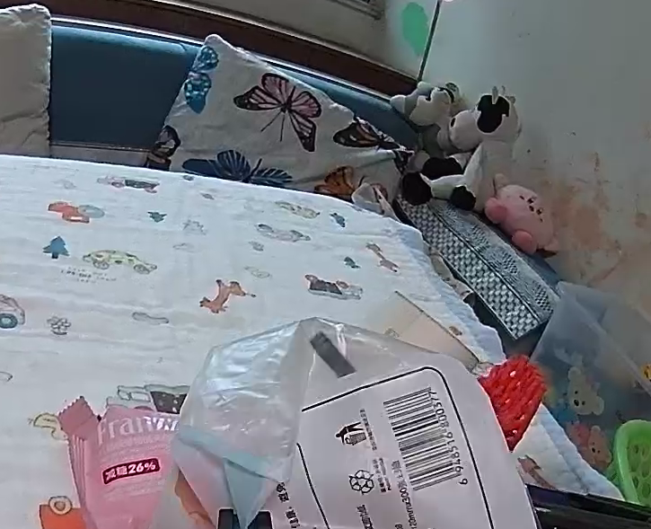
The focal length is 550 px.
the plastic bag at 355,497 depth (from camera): 11.9 cm
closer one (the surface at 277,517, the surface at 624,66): the surface at 277,517
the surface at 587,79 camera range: 127.7 cm
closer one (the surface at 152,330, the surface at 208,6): the surface at 152,330
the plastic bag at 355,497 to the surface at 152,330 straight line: 22.4 cm
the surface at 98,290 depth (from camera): 32.8 cm
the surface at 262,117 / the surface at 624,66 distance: 90.3 cm
